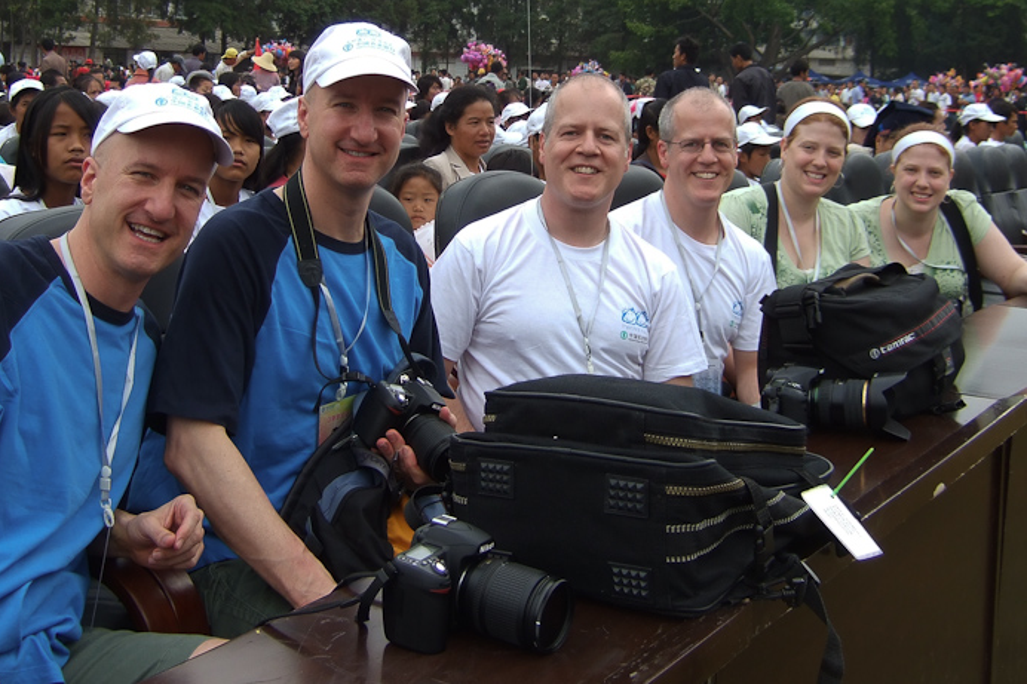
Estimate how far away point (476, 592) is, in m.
1.65
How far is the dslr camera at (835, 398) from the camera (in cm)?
275.0
